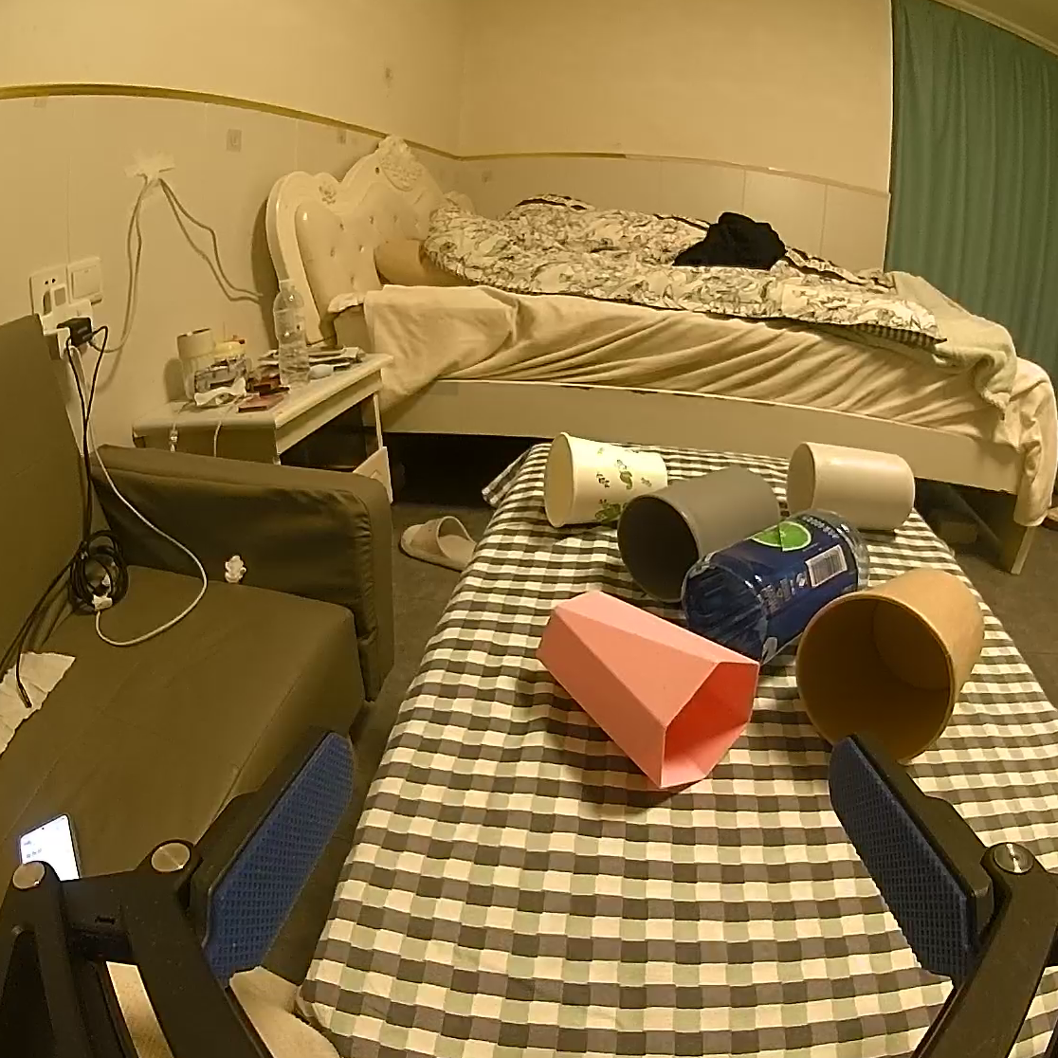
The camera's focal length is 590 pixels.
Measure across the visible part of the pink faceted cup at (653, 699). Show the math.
Physical size ~ 10.6 cm
Endpoints: (540, 647), (736, 738)
Apparent size = sqrt((736 - 540)**2 + (738 - 647)**2) = 216 px
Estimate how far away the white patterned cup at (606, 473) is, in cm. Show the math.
Physical size ~ 5.9 cm
Endpoints: (603, 522), (608, 444)
Apparent size = sqrt((608 - 603)**2 + (522 - 444)**2) = 78 px
Distance = focal length * physical size / apparent size = 590 * 5.9 / 78 = 44.6 cm
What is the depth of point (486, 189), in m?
2.33
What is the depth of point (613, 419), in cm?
134.0
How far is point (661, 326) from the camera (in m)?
1.25
